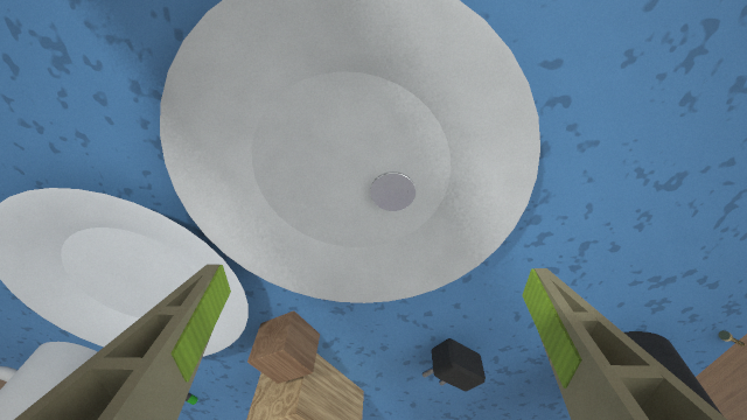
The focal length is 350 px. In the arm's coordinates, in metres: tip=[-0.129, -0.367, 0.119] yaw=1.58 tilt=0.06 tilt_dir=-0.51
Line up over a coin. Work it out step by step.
Coin: at (392, 191)
Going straight down, the gripper lands at: (381, 177)
Offset right in the picture: about 0.007 m
Offset up in the picture: about -0.009 m
Picture right, in the arm's axes = (cos(yaw), sin(yaw)) = (cos(1.58), sin(1.58)) = (-0.009, 1.000)
Picture up, in the arm's axes = (-sin(yaw), cos(yaw)) = (-1.000, -0.009)
Move = offset right * picture right + offset up * picture up = 0.007 * (-0.009, 1.000) + (-0.009) * (-1.000, -0.009) = (0.009, 0.007) m
New position = tip + move = (-0.129, -0.367) + (0.009, 0.007) = (-0.120, -0.360) m
Length of the move = sqrt(0.009^2 + 0.007^2) = 0.011 m
Lined up already (within 0.02 m)? 0.011 < 0.02, so yes
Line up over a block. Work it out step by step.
Block: at (285, 348)
Going straight down, the gripper lands at: (381, 177)
Offset right in the picture: about -0.063 m
Offset up in the picture: about -0.123 m
Picture right, in the arm's axes = (cos(yaw), sin(yaw)) = (cos(1.58), sin(1.58)) = (-0.009, 1.000)
Picture up, in the arm's axes = (-sin(yaw), cos(yaw)) = (-1.000, -0.009)
Move = offset right * picture right + offset up * picture up = -0.063 * (-0.009, 1.000) + (-0.123) * (-1.000, -0.009) = (0.124, -0.062) m
New position = tip + move = (-0.129, -0.367) + (0.124, -0.062) = (-0.005, -0.429) m
Length of the move = sqrt(0.124^2 + (-0.062)^2) = 0.139 m
Lined up already (within 0.02 m)? 0.139 >= 0.02, so no
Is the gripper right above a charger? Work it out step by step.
Charger: at (456, 365)
Going straight down, the gripper lands at: (381, 177)
Offset right in the picture: about 0.060 m
Offset up in the picture: about -0.150 m
Picture right, in the arm's axes = (cos(yaw), sin(yaw)) = (cos(1.58), sin(1.58)) = (-0.009, 1.000)
Picture up, in the arm's axes = (-sin(yaw), cos(yaw)) = (-1.000, -0.009)
Move = offset right * picture right + offset up * picture up = 0.060 * (-0.009, 1.000) + (-0.150) * (-1.000, -0.009) = (0.149, 0.061) m
New position = tip + move = (-0.129, -0.367) + (0.149, 0.061) = (0.020, -0.306) m
Length of the move = sqrt(0.149^2 + 0.061^2) = 0.161 m
Lined up (within 0.02 m)? 0.161 >= 0.02, so no
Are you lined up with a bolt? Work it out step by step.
Bolt: at (728, 336)
Going straight down, the gripper lands at: (381, 177)
Offset right in the picture: about 0.255 m
Offset up in the picture: about -0.126 m
Picture right, in the arm's axes = (cos(yaw), sin(yaw)) = (cos(1.58), sin(1.58)) = (-0.009, 1.000)
Picture up, in the arm's axes = (-sin(yaw), cos(yaw)) = (-1.000, -0.009)
Move = offset right * picture right + offset up * picture up = 0.255 * (-0.009, 1.000) + (-0.126) * (-1.000, -0.009) = (0.124, 0.256) m
New position = tip + move = (-0.129, -0.367) + (0.124, 0.256) = (-0.005, -0.111) m
Length of the move = sqrt(0.124^2 + 0.256^2) = 0.284 m
Lined up (within 0.02 m)? 0.284 >= 0.02, so no
